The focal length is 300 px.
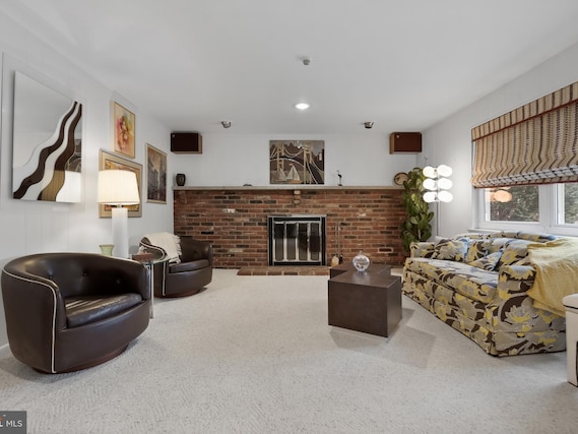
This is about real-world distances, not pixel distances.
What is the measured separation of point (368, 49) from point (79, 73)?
2734 millimetres

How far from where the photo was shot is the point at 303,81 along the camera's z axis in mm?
3346

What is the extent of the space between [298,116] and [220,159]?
1.75m

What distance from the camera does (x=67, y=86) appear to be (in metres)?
2.71

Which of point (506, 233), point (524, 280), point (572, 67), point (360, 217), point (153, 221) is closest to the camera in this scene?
point (524, 280)

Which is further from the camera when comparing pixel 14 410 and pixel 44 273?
pixel 44 273

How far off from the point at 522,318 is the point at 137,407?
251cm

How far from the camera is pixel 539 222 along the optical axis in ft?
10.5

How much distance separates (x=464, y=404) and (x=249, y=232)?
4.31m

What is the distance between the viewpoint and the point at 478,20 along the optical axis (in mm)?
2309

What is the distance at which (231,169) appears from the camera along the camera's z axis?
5524 mm

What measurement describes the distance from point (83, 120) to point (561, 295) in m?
4.18

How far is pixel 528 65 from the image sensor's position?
3.02 m

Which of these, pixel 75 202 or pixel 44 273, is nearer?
pixel 44 273

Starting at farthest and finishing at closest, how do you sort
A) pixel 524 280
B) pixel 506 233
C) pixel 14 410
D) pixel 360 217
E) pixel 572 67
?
pixel 360 217 → pixel 506 233 → pixel 572 67 → pixel 524 280 → pixel 14 410

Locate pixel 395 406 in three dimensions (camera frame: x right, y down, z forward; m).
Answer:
(0.56, 0.99, 1.61)

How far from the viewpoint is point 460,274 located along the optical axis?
269 centimetres

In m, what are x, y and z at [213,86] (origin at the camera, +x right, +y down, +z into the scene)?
(-0.86, -1.49, 3.44)

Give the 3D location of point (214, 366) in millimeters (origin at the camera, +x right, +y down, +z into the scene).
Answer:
(-495, 991, 2002)

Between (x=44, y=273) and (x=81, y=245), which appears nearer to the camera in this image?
(x=44, y=273)

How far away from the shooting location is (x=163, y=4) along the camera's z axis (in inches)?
81.2

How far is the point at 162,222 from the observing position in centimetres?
494

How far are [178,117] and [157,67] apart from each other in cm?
162
